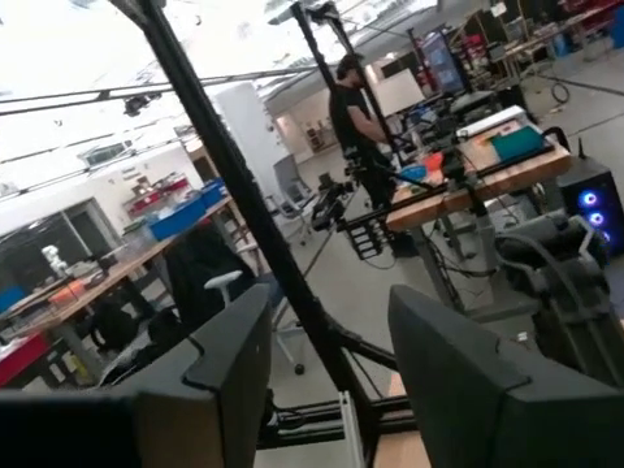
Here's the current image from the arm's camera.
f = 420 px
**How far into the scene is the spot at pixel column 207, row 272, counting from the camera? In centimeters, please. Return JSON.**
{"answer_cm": 271}

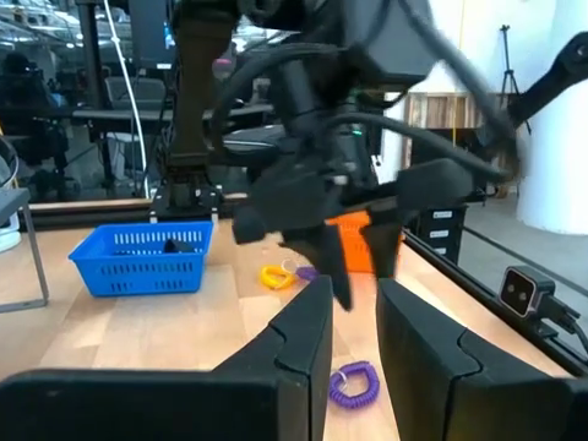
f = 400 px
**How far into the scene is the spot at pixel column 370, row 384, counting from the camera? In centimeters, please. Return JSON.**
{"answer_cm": 33}

